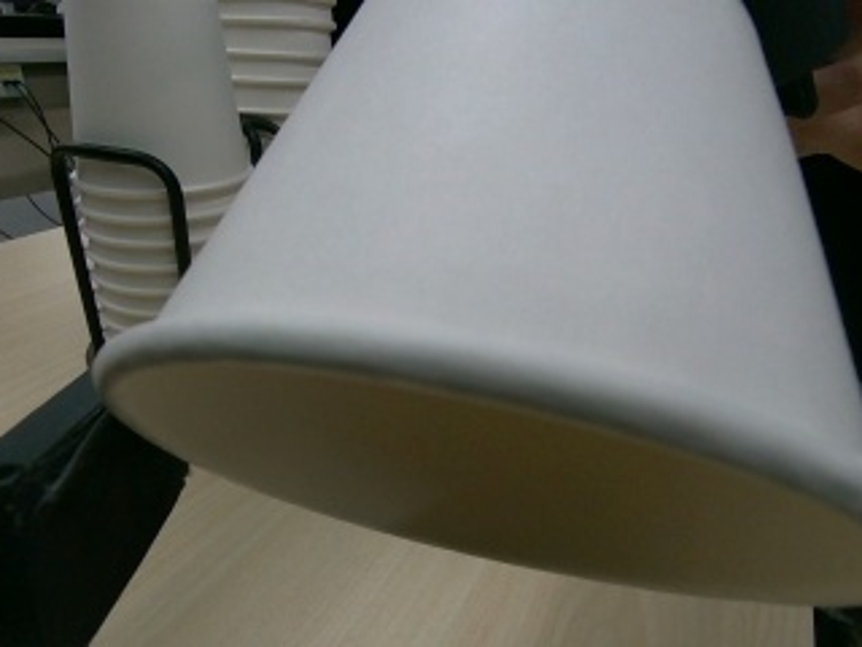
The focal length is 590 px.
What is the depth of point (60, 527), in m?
0.065
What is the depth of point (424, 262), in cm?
4.7
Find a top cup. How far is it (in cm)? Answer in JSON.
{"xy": [149, 74], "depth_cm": 24.7}
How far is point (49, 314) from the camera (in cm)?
38.9
